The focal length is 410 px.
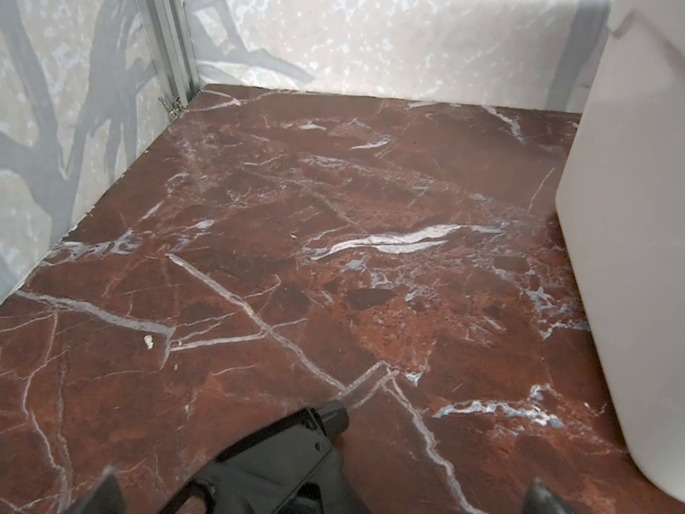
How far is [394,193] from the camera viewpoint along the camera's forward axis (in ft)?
0.986

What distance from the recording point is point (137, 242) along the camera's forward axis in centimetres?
26.4

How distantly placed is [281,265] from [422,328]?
9.1cm

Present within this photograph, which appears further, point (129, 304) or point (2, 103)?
point (2, 103)

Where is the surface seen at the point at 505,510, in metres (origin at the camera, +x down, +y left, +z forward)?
(0.093, -0.063, 0.161)

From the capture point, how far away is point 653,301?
0.161m

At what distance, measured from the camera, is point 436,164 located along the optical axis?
1.066ft

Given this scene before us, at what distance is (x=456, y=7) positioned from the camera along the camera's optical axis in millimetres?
384

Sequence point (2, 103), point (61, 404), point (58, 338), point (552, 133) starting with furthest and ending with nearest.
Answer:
1. point (552, 133)
2. point (2, 103)
3. point (58, 338)
4. point (61, 404)

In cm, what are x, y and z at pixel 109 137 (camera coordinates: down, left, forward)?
(-10.7, 22.3, 38.5)

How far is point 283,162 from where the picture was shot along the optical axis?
0.327 meters

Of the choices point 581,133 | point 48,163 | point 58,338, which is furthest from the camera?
point 48,163

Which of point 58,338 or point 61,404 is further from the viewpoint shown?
point 58,338

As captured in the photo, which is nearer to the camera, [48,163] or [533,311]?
[533,311]

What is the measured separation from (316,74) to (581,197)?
30.0cm

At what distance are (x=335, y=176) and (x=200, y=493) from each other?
0.743 feet

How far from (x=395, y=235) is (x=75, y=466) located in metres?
0.205

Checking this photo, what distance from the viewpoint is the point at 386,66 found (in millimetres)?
427

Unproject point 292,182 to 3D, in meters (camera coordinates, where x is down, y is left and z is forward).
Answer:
(-0.052, 0.038, 0.310)

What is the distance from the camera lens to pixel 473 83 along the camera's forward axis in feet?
1.383

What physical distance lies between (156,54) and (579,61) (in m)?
0.413

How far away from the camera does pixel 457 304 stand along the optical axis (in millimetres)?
232

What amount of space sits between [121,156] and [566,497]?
0.431 metres
